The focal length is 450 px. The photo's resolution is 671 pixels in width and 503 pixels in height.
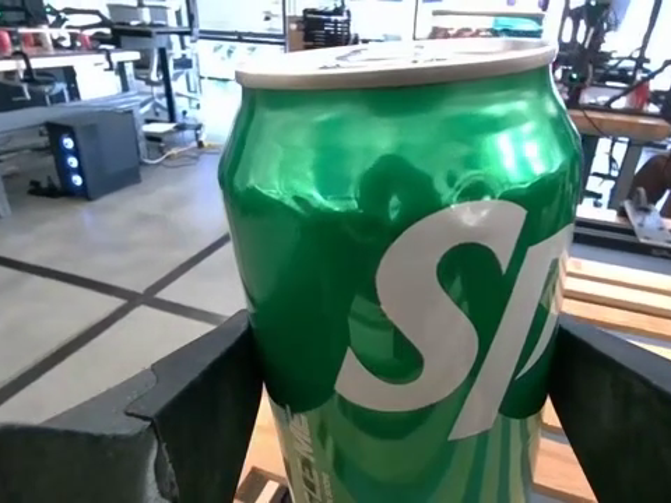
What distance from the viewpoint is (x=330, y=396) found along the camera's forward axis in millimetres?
75

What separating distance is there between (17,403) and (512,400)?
5.158ft

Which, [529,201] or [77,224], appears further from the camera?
[77,224]

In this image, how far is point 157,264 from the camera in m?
1.979

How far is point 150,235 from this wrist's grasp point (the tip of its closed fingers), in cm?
227.8

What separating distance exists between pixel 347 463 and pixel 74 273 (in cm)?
210.1

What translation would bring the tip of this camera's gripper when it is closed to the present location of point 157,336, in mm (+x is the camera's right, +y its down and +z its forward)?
(-619, 268, 1457)

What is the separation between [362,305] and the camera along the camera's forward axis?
2.55 inches

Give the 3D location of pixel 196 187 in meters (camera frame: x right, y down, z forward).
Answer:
(-0.826, -0.379, 2.756)

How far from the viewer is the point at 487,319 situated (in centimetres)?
6.6

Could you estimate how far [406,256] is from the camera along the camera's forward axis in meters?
0.060

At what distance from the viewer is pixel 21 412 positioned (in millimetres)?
1265

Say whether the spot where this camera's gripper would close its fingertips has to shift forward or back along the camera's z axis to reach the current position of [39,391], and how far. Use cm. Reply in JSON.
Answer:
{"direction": "forward", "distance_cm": 122.3}

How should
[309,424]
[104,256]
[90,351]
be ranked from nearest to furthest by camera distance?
1. [309,424]
2. [90,351]
3. [104,256]

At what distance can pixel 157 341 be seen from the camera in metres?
1.544

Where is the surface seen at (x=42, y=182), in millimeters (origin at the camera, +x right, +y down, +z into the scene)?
(-1679, -397, 2683)

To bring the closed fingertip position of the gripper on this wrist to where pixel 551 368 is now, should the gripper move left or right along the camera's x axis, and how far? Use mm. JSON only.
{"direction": "right", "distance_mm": 31}

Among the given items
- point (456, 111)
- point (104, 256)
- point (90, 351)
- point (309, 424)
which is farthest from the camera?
point (104, 256)

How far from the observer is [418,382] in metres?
0.069

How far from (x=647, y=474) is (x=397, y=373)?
4.3cm

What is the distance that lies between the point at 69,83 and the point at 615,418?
3387 millimetres

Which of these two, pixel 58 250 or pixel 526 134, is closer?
pixel 526 134

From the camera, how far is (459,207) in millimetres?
58

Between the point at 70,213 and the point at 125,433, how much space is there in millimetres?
2665

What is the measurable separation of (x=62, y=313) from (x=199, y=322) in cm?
48.3

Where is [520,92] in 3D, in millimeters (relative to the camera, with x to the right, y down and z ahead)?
(26, -22, 61)

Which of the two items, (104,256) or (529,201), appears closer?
(529,201)
